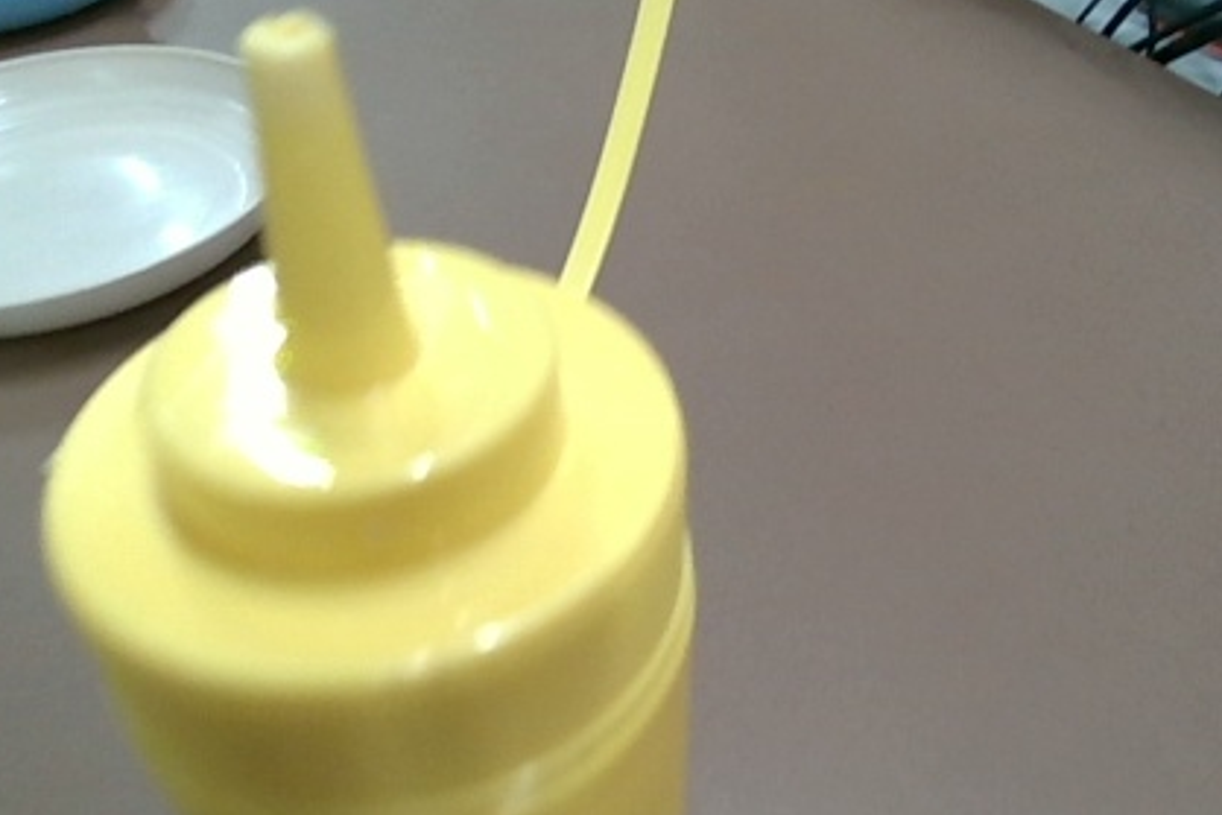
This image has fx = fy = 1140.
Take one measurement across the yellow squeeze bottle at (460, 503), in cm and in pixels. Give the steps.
True size ≈ 5.7 cm
Edges: (51, 487), (682, 513)
Apparent size = √((682 − 51)² + (513 − 487)²) = 632 px
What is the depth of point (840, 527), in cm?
31.8
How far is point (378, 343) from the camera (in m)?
0.096
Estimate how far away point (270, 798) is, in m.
0.097
